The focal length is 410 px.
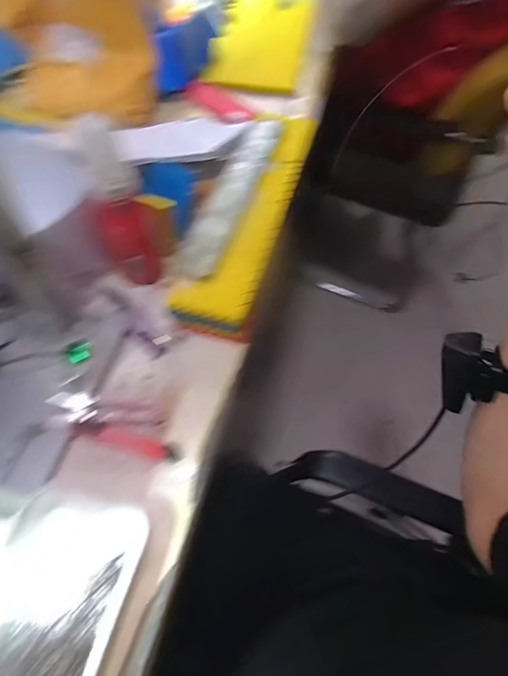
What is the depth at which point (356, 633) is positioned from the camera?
1.330 feet

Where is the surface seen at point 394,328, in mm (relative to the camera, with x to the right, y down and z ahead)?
(459, -32, 1324)

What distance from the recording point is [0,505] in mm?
310

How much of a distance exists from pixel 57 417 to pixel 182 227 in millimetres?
254

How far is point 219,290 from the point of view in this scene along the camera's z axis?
0.410 metres

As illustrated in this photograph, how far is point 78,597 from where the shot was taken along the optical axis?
1.073 ft

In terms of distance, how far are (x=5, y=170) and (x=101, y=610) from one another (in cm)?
41.8

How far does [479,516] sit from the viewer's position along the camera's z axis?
35.6cm

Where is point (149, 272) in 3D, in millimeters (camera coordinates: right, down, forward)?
(-124, -77, 479)

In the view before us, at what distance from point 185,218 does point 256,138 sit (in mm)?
155

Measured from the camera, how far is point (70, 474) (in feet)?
1.205

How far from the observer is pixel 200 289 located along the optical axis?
1.343 ft

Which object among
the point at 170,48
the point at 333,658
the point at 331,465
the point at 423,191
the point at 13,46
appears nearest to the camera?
the point at 333,658

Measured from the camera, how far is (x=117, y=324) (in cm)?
43.2

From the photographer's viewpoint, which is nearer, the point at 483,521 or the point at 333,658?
the point at 483,521

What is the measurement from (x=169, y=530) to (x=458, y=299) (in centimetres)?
116.6

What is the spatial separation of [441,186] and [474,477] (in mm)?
718

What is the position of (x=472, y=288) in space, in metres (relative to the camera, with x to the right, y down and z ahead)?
(0.634, -0.145, 1.177)

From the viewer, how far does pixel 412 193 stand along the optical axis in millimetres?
931

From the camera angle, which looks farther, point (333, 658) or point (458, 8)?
point (458, 8)

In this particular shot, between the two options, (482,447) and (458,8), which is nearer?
(482,447)

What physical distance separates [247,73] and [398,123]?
0.342 metres

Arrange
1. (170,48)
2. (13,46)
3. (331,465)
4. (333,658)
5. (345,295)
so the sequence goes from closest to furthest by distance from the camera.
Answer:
(333,658) < (331,465) < (170,48) < (13,46) < (345,295)
